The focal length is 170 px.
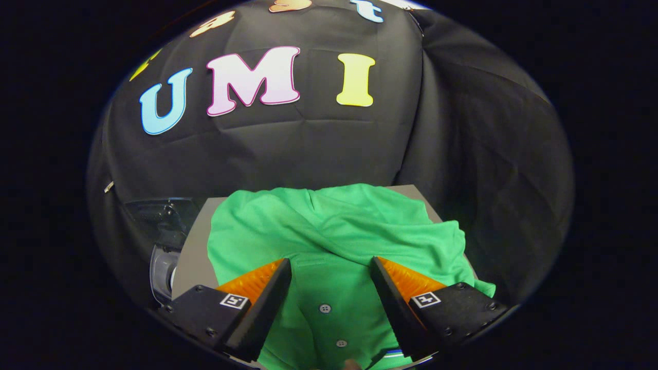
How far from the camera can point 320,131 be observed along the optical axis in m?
0.633

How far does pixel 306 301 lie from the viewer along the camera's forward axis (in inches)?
4.33

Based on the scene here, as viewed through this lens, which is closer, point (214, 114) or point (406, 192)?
point (406, 192)

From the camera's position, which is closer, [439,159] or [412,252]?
[412,252]

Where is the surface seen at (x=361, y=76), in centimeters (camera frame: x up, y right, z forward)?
(53.0, 11.2, 50.9)

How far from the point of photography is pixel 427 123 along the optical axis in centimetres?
61.4

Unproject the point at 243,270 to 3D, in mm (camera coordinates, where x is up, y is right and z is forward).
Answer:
(-86, -85, 127)

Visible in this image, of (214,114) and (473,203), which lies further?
(473,203)

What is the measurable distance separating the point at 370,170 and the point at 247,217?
0.728 meters

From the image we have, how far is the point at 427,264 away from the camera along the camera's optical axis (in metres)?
0.136

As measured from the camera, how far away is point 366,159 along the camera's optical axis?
0.775m

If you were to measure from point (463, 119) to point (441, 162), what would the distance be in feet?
0.827

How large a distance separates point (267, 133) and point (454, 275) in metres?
0.691

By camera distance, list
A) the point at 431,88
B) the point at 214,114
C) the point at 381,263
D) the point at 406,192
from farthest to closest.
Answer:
the point at 431,88
the point at 214,114
the point at 406,192
the point at 381,263

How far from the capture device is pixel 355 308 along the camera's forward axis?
4.16 inches

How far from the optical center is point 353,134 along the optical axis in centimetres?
67.7

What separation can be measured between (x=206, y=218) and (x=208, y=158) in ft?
1.680

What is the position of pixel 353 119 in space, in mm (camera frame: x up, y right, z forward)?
(342, 84, 634)

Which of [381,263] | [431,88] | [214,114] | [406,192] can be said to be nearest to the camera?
[381,263]

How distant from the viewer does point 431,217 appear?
214mm

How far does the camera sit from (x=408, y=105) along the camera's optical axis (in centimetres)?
61.2

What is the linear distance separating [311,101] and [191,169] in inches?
23.89

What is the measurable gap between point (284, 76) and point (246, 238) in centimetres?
61.0
